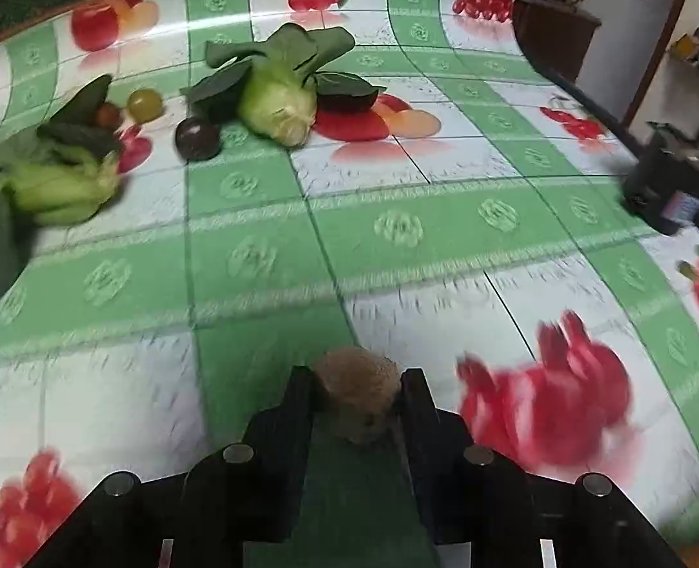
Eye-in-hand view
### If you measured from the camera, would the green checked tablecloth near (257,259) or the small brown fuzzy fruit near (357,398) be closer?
The small brown fuzzy fruit.

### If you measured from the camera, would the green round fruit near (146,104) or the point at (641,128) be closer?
The green round fruit near (146,104).

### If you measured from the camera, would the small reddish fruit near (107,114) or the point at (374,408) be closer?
The point at (374,408).

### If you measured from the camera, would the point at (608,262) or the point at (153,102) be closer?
The point at (608,262).

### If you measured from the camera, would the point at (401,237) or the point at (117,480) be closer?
The point at (117,480).

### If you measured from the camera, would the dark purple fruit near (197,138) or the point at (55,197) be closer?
The point at (55,197).

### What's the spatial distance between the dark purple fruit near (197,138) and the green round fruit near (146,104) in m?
About 0.071 metres.

